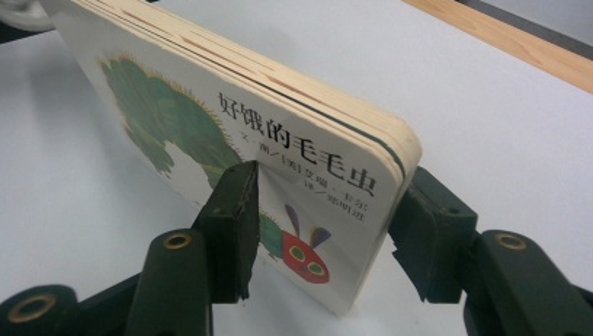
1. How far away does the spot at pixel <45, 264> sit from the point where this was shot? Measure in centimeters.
It's 18.6 centimeters away.
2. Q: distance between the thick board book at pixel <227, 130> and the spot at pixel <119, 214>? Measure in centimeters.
About 15.4 centimeters.
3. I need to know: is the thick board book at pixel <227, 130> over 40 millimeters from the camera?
Yes
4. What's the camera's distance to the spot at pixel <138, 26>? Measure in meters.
Close to 0.091 meters.
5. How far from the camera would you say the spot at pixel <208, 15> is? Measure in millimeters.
374 millimeters.
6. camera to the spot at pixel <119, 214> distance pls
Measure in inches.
The depth is 8.1 inches.
